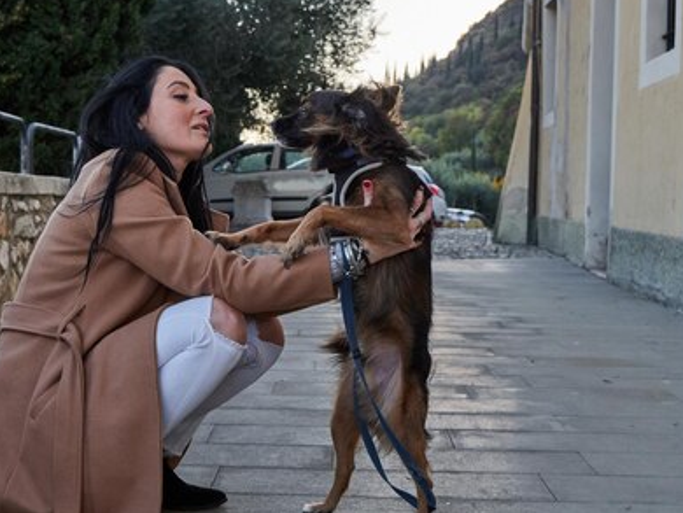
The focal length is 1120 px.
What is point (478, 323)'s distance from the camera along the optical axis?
8.53 metres

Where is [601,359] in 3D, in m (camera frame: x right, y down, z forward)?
(1.57, 0.63, 6.78)

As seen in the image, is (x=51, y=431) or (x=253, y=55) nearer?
(x=51, y=431)

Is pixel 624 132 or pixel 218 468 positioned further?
pixel 624 132

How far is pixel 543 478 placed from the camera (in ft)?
13.3

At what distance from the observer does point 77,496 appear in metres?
2.85

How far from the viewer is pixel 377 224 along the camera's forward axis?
10.5 ft

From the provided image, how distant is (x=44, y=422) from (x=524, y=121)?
661 inches

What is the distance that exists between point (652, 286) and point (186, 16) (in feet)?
44.9

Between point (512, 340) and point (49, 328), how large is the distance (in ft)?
16.2

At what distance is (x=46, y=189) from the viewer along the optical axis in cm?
785

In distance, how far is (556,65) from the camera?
16.8 metres

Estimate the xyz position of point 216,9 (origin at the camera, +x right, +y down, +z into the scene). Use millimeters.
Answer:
(-2440, -4807, 21762)

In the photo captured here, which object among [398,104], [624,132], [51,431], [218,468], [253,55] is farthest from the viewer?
[253,55]

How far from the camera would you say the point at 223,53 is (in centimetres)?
2195

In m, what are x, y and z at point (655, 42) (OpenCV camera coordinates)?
(2.93, -1.99, 10.53)

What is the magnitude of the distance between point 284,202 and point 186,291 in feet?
53.7

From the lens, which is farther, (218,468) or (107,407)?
(218,468)

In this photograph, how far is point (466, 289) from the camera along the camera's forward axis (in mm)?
11140

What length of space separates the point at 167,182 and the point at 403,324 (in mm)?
794

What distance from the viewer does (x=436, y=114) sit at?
72.4 m

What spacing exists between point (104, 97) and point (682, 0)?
707 cm

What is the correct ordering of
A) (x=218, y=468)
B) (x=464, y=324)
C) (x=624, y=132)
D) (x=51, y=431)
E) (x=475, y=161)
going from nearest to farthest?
1. (x=51, y=431)
2. (x=218, y=468)
3. (x=464, y=324)
4. (x=624, y=132)
5. (x=475, y=161)
